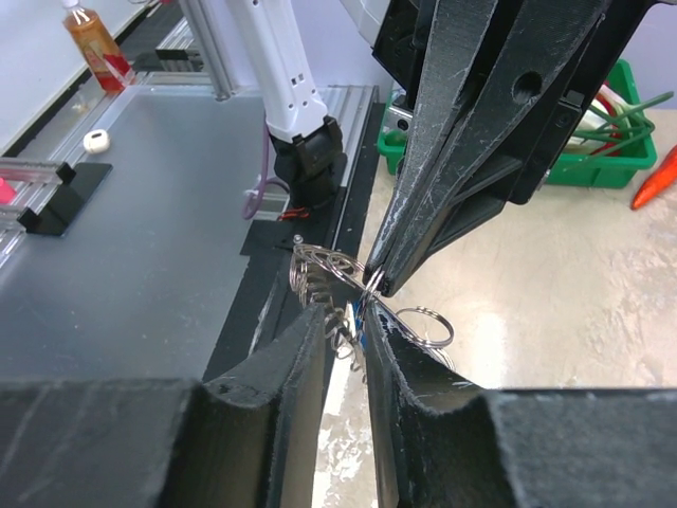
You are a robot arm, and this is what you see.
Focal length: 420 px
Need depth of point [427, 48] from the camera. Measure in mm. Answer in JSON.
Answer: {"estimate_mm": 137}
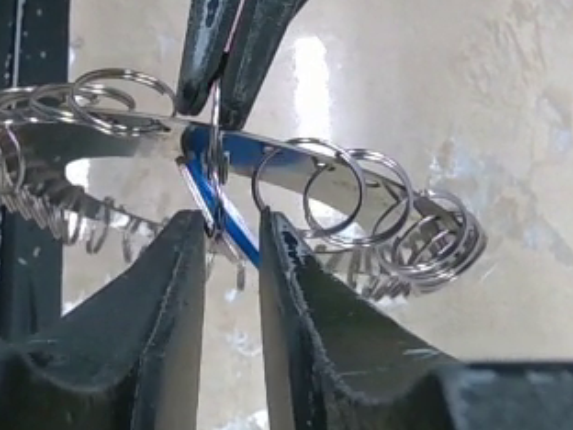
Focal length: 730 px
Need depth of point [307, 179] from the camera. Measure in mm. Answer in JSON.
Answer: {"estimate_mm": 153}
